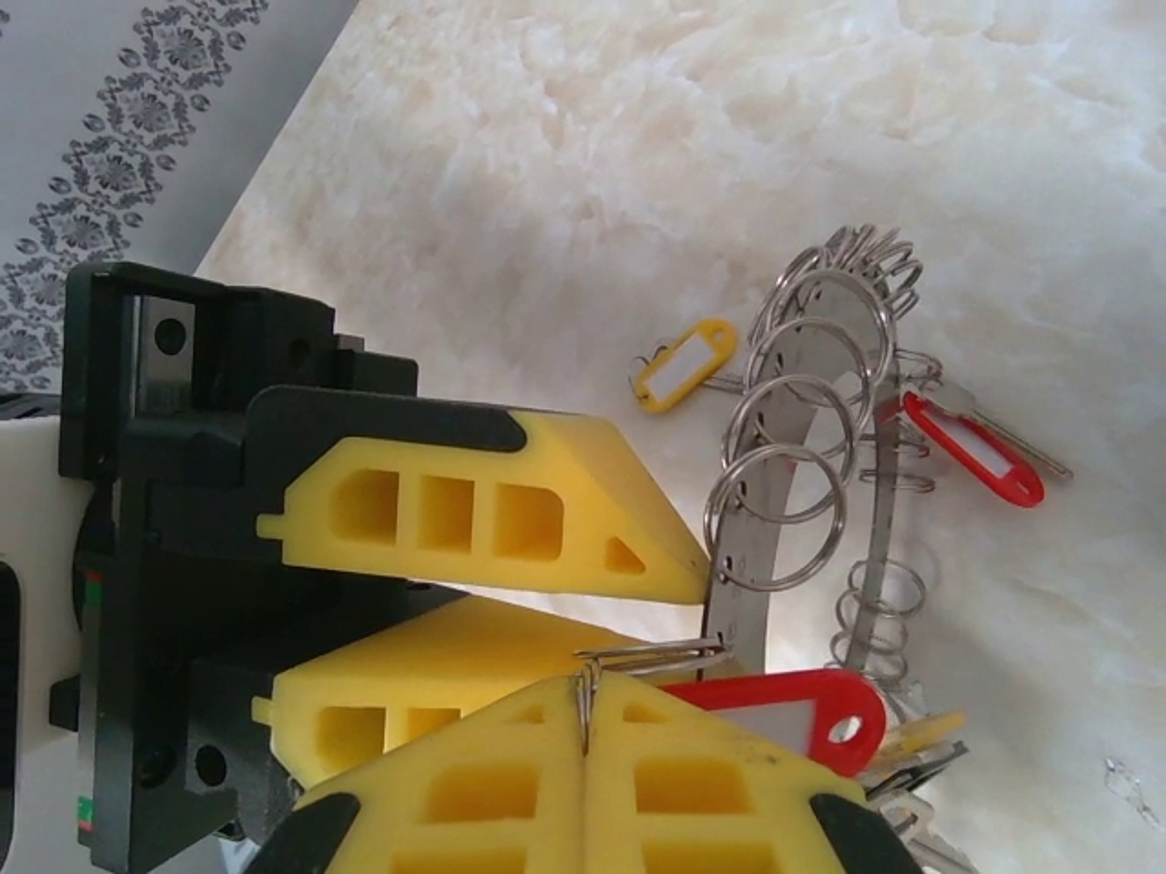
The estimated length of the yellow tag at column 689, row 359 is 5 centimeters.
In this image, the depth of the yellow tag at column 689, row 359 is roughly 29 centimeters.
